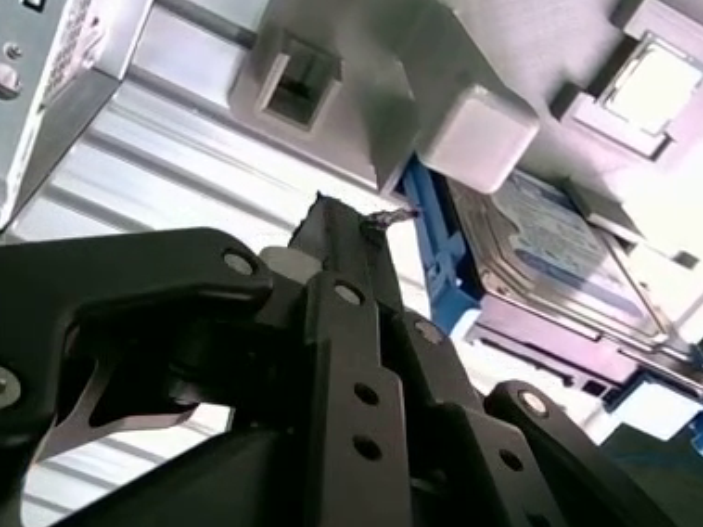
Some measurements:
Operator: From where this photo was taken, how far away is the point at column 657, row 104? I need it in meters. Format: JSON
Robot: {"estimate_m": 0.355}
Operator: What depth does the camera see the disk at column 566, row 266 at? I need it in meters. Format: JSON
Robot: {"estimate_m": 0.290}
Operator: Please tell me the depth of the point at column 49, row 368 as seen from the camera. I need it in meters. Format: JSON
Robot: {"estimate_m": 0.076}
